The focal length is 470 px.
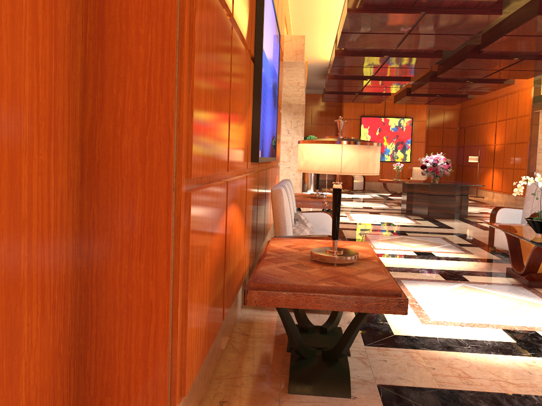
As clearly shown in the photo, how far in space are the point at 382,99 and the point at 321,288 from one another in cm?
1481

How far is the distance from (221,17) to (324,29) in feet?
30.8

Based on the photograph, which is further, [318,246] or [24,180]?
[318,246]

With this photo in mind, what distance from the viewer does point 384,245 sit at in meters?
6.55

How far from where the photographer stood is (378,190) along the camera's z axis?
18.4 metres

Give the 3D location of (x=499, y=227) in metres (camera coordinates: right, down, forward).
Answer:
(2.50, 0.47, 5.13)

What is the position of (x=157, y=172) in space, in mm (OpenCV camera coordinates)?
(-385, -40, 1596)

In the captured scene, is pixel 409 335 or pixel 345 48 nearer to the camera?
pixel 409 335

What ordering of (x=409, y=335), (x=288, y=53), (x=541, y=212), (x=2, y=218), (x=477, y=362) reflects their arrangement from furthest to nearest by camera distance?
(x=288, y=53)
(x=541, y=212)
(x=409, y=335)
(x=477, y=362)
(x=2, y=218)

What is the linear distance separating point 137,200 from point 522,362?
2.51 metres

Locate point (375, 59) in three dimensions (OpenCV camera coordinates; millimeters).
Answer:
(2181, -2607, 9786)

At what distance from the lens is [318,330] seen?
2939 mm

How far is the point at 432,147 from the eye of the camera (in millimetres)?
20276

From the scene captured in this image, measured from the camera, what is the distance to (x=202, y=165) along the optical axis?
184 cm

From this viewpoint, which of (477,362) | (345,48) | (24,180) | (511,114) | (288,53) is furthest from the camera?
(511,114)

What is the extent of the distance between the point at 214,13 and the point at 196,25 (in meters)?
0.32

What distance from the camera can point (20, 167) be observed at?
4.20 ft

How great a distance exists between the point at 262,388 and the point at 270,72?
2724 mm

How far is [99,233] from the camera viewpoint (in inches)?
63.9

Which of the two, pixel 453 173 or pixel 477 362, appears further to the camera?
pixel 453 173

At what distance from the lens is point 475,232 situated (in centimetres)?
808

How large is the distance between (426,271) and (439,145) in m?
16.4

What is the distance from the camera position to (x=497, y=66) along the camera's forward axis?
395 inches
